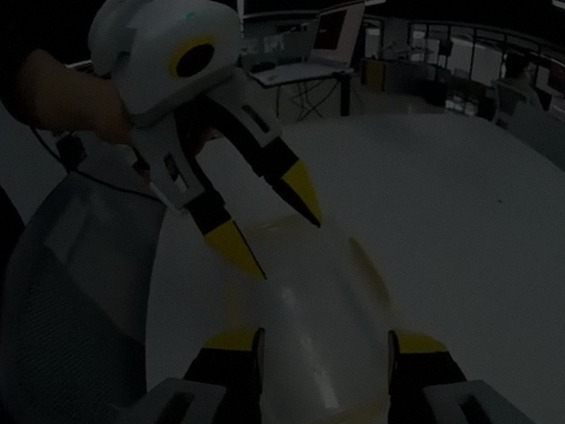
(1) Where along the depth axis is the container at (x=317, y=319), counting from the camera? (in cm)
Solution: It's roughly 21.3 centimeters from the lens.
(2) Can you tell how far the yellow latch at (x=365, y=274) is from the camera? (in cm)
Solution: Roughly 24.5 centimeters.
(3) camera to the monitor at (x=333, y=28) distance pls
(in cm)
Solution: Around 62.1 centimeters.
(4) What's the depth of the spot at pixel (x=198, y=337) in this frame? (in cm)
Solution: Roughly 21.3 centimeters.
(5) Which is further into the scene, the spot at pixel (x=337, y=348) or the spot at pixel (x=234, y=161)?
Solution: I think the spot at pixel (x=234, y=161).
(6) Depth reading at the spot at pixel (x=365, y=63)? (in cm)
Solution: Depth: 425.5 centimeters.
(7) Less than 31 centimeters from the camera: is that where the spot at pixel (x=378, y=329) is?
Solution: Yes
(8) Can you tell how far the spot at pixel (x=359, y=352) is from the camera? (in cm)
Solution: It's 17.8 centimeters away.
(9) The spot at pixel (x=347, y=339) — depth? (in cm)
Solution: Maybe 19.1 centimeters.
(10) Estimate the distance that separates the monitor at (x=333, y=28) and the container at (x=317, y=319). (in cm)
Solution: They're about 85.3 centimeters apart.
